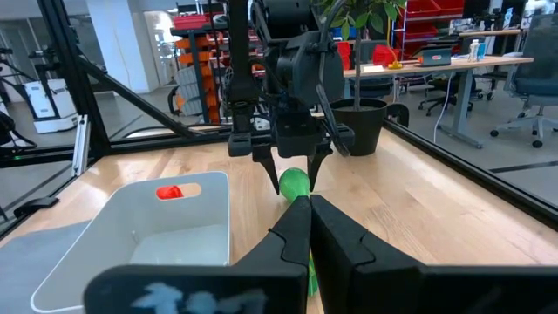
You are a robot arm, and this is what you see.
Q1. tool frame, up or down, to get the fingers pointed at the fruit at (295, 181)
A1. down

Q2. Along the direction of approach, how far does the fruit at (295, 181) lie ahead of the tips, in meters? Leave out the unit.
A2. 0.286

